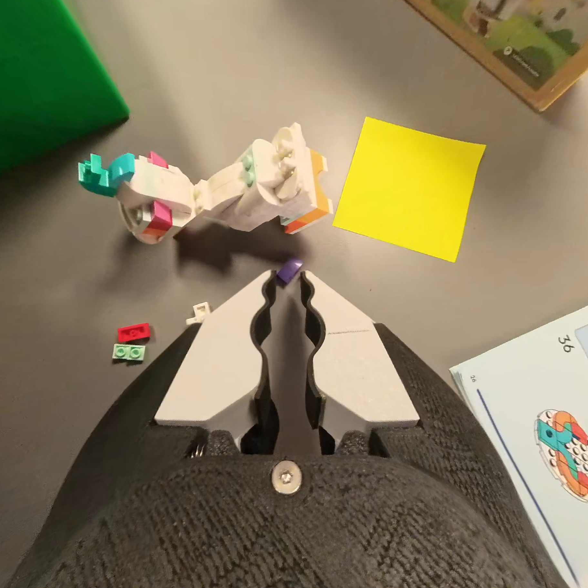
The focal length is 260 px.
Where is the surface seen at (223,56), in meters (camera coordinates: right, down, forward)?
(-0.048, -0.160, 0.177)

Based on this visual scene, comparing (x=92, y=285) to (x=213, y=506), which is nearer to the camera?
(x=213, y=506)

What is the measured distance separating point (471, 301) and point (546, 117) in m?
0.134

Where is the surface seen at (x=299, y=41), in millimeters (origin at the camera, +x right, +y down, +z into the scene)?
(3, -171, 179)

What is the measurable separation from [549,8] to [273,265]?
19.7 cm

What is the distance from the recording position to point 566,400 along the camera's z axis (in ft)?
0.479

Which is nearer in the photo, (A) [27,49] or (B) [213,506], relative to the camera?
(B) [213,506]

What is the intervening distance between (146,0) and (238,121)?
0.115 meters

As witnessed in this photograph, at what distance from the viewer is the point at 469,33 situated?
0.171 meters

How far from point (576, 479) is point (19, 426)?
0.982 feet

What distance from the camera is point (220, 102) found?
172 mm

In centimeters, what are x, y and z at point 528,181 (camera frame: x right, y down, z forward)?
(14.7, -7.0, 16.7)

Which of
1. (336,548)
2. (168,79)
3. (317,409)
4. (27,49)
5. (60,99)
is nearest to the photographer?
(336,548)

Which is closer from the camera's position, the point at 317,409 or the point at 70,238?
the point at 317,409

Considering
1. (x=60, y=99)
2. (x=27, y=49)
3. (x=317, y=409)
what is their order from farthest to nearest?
(x=60, y=99) → (x=27, y=49) → (x=317, y=409)

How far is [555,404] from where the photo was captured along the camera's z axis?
146 millimetres

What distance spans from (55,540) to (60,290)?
151 mm

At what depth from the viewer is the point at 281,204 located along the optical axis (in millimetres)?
122

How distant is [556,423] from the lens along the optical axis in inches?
5.66

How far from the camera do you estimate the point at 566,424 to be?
144mm

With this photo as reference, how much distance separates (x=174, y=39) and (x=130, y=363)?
0.215m

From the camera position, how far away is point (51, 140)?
0.516ft

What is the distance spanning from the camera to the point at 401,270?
158mm
